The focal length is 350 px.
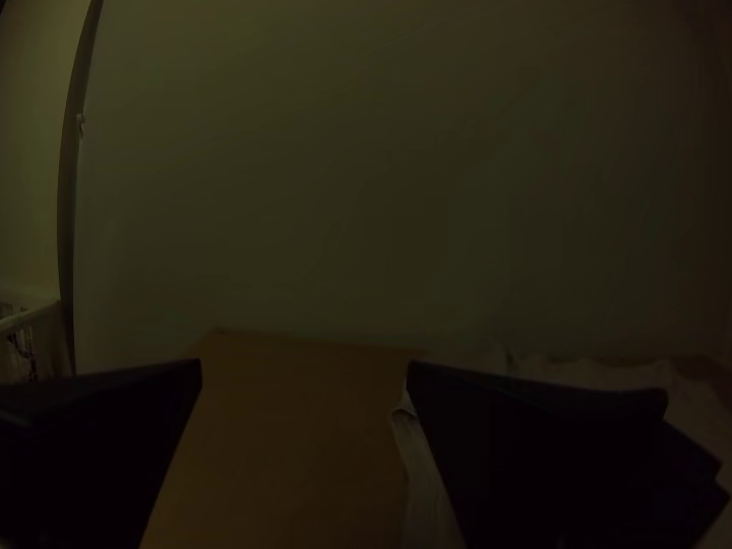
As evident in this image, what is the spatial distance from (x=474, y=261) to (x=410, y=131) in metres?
0.235

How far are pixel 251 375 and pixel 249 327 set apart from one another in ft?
0.587

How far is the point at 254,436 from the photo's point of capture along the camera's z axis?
293 millimetres

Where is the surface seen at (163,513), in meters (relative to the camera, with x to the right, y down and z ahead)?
(-0.132, 0.170, 0.171)

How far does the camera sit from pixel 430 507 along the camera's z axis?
0.727 ft

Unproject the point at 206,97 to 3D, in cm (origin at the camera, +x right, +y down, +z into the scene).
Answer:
(-25.3, -30.2, 49.0)

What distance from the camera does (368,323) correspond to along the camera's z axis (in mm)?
589

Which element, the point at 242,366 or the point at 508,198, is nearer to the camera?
the point at 242,366

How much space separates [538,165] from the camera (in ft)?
1.783

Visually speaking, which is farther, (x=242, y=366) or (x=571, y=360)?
(x=571, y=360)

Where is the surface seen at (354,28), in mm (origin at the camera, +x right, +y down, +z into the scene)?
(-1, -402, 475)

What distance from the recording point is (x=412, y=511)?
0.715 feet

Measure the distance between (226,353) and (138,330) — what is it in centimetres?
26.3

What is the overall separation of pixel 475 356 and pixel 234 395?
398 millimetres

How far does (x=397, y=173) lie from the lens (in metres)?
0.538

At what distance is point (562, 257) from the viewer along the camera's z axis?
1.901ft

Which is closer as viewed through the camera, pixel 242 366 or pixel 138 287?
pixel 242 366

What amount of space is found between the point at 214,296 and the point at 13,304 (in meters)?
0.609

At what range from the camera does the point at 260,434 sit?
0.978ft

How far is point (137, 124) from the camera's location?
1.612 ft

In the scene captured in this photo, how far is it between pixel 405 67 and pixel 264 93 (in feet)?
0.758
